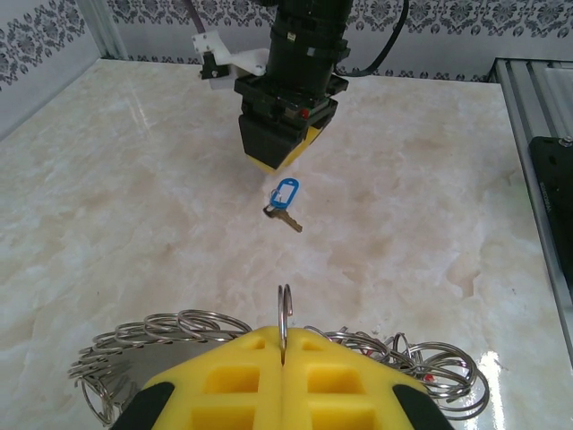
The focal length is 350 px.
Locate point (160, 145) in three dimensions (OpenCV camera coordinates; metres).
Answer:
(-0.164, -0.099, 0.481)

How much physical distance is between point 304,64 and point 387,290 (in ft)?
0.675

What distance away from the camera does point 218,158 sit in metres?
0.454

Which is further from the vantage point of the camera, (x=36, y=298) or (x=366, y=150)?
(x=366, y=150)

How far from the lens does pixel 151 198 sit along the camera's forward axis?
1.362 ft

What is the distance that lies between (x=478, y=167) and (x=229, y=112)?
34.1 centimetres

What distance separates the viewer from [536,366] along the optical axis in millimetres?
265

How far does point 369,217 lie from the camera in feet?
1.221

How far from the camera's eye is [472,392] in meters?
0.256

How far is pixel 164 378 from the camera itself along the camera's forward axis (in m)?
0.066

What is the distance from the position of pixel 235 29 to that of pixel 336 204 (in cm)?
44.4

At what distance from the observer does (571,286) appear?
30.3 centimetres

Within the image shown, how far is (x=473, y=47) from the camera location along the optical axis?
560mm

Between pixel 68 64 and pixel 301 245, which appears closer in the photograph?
pixel 301 245

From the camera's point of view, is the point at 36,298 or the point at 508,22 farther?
the point at 508,22

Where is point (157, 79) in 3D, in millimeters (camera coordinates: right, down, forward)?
(-214, -240, 607)

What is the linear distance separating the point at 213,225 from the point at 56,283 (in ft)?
0.539

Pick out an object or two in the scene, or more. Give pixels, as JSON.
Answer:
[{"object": "keyring", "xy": [136, 338]}]
